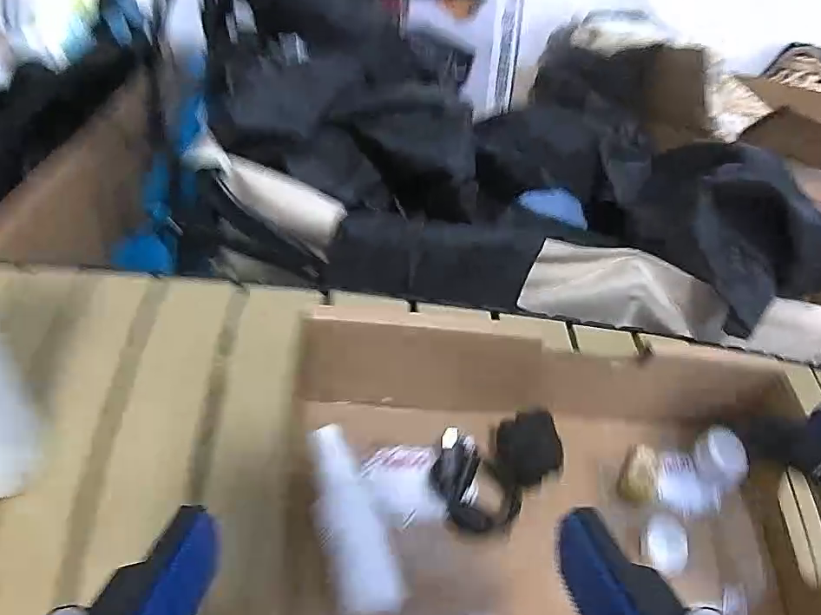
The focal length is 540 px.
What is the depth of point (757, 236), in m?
0.360
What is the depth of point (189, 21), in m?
0.565
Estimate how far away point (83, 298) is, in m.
0.311
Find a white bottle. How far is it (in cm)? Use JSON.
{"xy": [367, 580], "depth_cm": 20.9}
